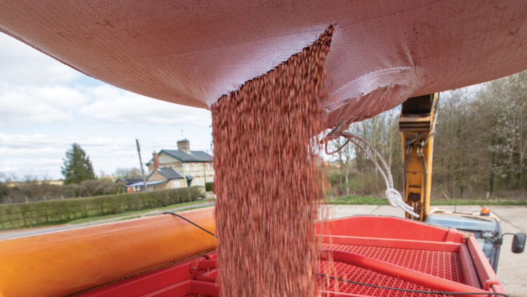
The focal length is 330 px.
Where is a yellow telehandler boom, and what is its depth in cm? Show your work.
Pixel: (418, 151)
Opposite edges: (417, 218), (419, 96)
Span in the image = √((419 - 417)² + (218 - 96)²) = 122 px
Actual span ≈ 170.0 cm
Distance from the camera = focal length · actual span / span in the image = 330 · 170.0 / 122 = 459.8 cm
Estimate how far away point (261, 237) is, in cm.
255.4
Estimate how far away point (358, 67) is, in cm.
248.9
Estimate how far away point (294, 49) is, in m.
2.457
